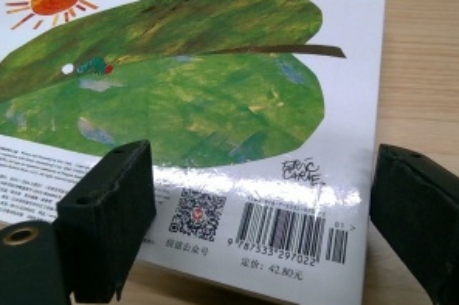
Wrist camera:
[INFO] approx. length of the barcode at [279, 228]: 2 centimetres
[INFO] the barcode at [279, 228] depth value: 9 centimetres
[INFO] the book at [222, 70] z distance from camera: 13 centimetres
